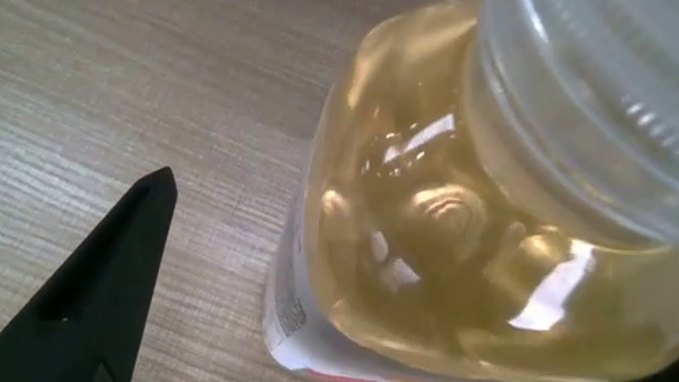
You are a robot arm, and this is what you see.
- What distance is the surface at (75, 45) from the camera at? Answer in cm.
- 20.6 cm
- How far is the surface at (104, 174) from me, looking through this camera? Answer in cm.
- 18.7 cm
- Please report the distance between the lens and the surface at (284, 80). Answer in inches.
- 8.9 in
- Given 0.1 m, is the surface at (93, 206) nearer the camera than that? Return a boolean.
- false
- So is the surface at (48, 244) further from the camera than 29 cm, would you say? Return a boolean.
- false
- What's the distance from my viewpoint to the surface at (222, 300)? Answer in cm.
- 17.9 cm
